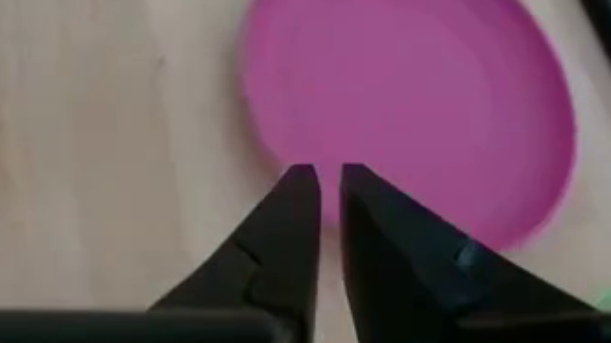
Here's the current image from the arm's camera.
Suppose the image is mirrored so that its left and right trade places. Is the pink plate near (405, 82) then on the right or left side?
Left
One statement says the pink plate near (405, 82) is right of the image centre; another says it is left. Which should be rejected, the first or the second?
The second
